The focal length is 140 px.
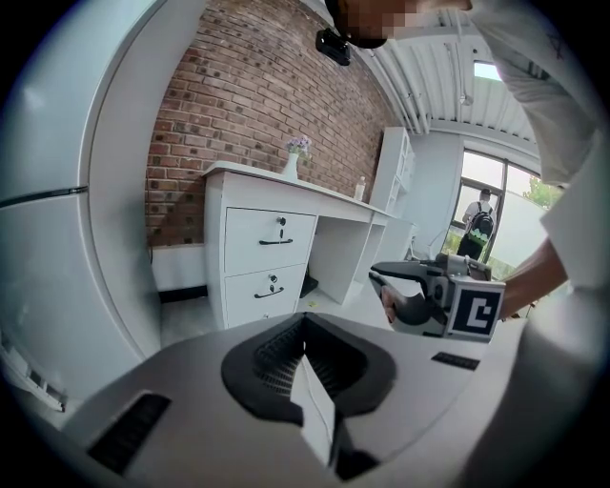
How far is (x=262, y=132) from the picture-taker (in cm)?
73.1

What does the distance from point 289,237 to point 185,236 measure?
2.123 ft

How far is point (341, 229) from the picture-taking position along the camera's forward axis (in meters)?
1.010

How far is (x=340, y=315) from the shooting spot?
92.6 centimetres

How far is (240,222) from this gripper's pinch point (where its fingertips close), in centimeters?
29.6

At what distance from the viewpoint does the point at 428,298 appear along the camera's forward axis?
0.440 ft

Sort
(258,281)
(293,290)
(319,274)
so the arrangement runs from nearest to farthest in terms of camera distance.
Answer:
(258,281)
(293,290)
(319,274)

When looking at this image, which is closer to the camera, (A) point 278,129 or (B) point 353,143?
(A) point 278,129

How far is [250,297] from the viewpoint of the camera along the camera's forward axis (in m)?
0.430

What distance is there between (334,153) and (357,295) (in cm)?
128.8

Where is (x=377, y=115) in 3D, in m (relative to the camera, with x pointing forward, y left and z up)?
(1.372, -0.947, 1.619)

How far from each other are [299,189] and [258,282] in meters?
0.315

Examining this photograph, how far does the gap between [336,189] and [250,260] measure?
3.983ft

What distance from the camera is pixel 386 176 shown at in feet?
5.085

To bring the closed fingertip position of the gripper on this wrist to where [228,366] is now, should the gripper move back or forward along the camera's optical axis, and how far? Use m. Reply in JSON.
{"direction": "back", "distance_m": 0.068}

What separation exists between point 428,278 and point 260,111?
1.055 metres

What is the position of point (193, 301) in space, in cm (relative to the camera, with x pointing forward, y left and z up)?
(71.1, 66.4, -36.2)

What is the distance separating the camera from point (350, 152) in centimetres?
128.5

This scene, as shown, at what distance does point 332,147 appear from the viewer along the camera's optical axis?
43.76 inches

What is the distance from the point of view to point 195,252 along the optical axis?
0.709 meters

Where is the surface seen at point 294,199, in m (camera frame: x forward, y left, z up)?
(0.420, 0.027, 0.126)

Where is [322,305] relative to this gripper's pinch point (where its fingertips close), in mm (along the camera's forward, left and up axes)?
(881, -128, -409)

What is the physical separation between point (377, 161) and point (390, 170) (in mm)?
296

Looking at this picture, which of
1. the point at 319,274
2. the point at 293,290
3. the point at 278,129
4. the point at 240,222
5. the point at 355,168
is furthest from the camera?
the point at 355,168

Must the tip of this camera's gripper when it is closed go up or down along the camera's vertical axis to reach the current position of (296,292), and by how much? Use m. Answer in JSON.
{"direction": "down", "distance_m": 0.158}

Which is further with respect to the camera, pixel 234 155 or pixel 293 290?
pixel 234 155

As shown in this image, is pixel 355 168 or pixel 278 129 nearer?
pixel 278 129
